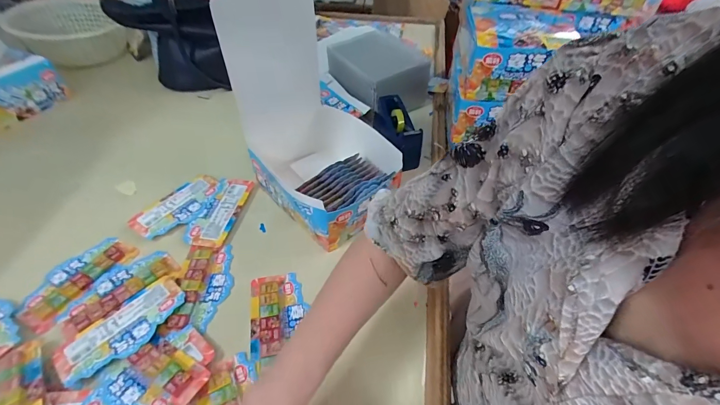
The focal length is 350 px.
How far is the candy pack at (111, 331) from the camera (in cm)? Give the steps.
Edges: (58, 375), (183, 292)
Real size ≈ 18.7 cm
Apparent size = √((183 − 58)² + (375 − 292)²) = 150 px
Depth = focal length × real size ÷ apparent size = 350 × 18.7 ÷ 150 = 43.6 cm
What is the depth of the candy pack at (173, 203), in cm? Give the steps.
Edges: (136, 232), (218, 181)
Real size ≈ 16.0 cm
Apparent size = √((218 − 136)² + (232 − 181)²) = 97 px
Depth = focal length × real size ÷ apparent size = 350 × 16.0 ÷ 97 = 57.7 cm
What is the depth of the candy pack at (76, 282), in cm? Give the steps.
Edges: (22, 323), (119, 240)
Real size ≈ 17.9 cm
Apparent size = √((119 − 22)² + (323 − 240)²) = 128 px
Depth = focal length × real size ÷ apparent size = 350 × 17.9 ÷ 128 = 48.9 cm
